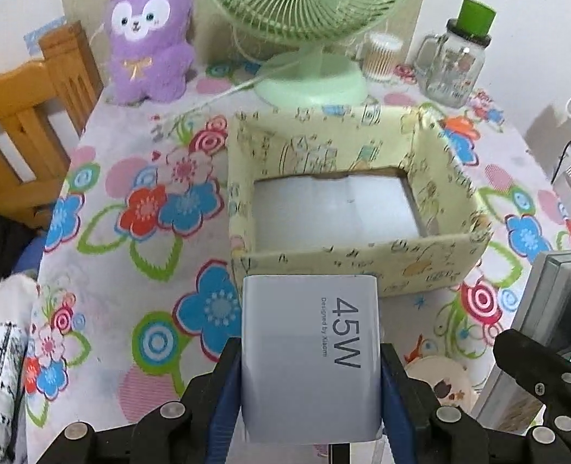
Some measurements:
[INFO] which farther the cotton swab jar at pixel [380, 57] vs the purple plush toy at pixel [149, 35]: the cotton swab jar
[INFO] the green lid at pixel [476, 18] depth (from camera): 34.9 centimeters
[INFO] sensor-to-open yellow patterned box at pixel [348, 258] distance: 21.5 centimeters
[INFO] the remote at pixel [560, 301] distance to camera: 9.5 centimeters
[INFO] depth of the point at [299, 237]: 32.5 centimeters
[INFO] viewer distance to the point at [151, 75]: 41.7 centimeters
